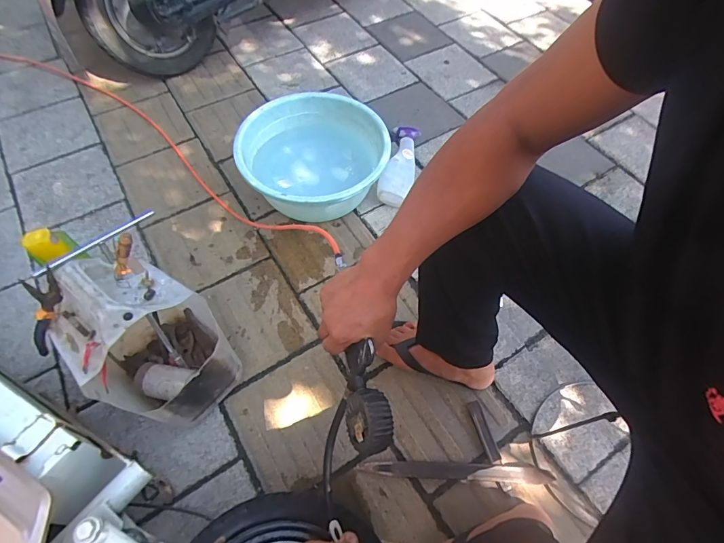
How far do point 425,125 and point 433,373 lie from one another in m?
0.76

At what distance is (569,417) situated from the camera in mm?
779

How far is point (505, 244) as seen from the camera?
1.835ft

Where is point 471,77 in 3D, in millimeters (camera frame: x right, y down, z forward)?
(366, -647, 1282)

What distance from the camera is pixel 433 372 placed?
0.77 meters

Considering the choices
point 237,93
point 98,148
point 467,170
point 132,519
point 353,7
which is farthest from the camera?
point 353,7

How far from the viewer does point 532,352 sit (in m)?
0.85

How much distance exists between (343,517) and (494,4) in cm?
179.1

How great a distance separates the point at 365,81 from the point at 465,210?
1.00 m

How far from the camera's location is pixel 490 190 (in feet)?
1.35

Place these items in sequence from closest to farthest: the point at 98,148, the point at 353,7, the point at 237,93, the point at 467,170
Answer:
1. the point at 467,170
2. the point at 98,148
3. the point at 237,93
4. the point at 353,7

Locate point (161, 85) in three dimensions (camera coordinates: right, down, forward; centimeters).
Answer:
(-61.4, -57.1, 118.2)

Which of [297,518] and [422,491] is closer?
[297,518]

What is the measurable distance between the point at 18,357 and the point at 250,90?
908mm

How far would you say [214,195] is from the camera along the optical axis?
1016 mm

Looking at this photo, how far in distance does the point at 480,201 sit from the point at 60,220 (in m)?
1.05

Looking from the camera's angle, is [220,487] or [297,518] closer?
[297,518]

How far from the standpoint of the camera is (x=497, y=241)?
0.56 metres

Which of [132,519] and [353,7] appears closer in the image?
[132,519]

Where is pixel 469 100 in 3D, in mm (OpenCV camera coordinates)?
(344, -549, 1234)

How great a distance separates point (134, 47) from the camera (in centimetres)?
110.0

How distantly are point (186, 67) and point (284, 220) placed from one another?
639 mm

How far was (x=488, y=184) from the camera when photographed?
0.41 meters
